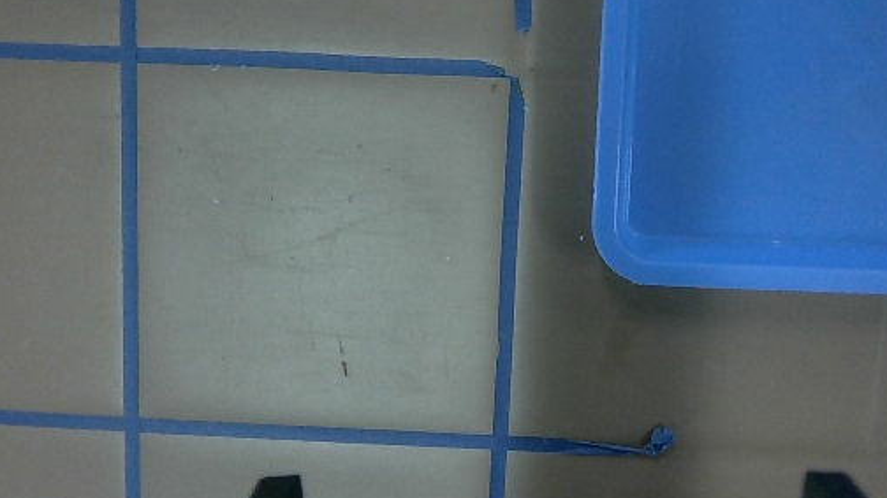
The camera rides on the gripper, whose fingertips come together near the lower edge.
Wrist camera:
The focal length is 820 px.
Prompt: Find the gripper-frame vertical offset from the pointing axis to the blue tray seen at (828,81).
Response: up: 85 millimetres

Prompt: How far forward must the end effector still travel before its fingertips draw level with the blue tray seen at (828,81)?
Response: 352 millimetres

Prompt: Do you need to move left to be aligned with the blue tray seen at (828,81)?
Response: no

